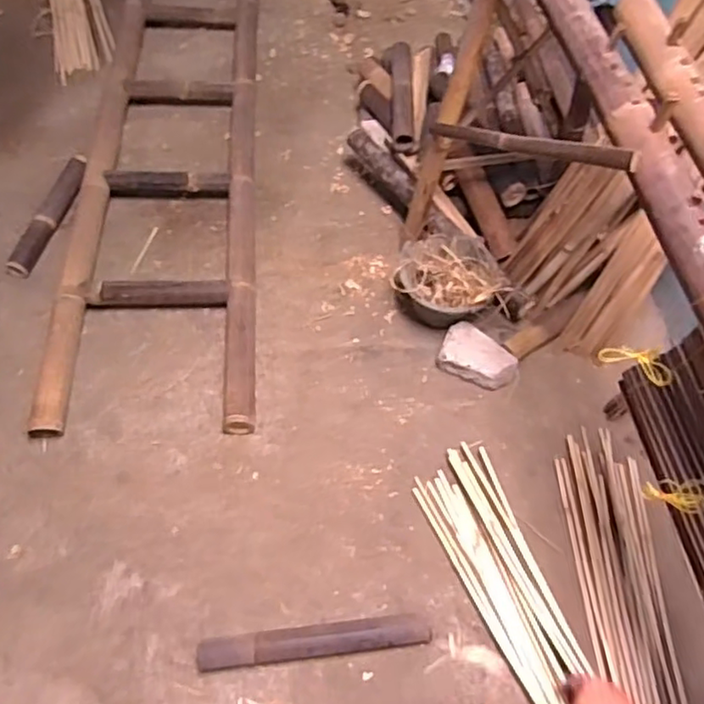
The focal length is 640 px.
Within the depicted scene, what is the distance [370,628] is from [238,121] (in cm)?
156.0

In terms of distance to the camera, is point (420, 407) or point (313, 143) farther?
point (313, 143)

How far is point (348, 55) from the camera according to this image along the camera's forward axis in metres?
2.297

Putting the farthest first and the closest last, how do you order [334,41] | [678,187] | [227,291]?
1. [334,41]
2. [227,291]
3. [678,187]

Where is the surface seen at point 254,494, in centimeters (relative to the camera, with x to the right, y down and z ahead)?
(-23.7, 34.4, 155.7)

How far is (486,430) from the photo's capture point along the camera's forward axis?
5.364 feet

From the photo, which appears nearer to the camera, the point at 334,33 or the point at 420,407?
the point at 420,407

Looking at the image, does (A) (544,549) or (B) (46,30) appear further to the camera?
(B) (46,30)

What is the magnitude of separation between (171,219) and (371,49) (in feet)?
3.131

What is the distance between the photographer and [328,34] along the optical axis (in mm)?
2332

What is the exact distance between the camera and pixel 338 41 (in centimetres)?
231.9

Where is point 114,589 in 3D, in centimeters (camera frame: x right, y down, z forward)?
(-53.1, 53.1, 144.0)

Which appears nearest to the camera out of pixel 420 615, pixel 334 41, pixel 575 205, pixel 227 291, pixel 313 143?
pixel 420 615

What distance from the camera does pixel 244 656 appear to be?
4.458 feet

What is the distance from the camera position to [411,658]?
1.361 metres

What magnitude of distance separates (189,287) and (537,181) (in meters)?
1.040

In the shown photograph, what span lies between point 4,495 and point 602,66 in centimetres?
153.5

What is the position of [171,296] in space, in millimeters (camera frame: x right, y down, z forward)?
(-485, -150, 1732)

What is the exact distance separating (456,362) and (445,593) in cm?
56.8

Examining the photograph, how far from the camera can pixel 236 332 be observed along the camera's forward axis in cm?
169.2

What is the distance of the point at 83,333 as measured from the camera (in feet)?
5.675

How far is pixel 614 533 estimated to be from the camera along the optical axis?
1511 millimetres

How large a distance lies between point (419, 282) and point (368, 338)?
0.208 meters
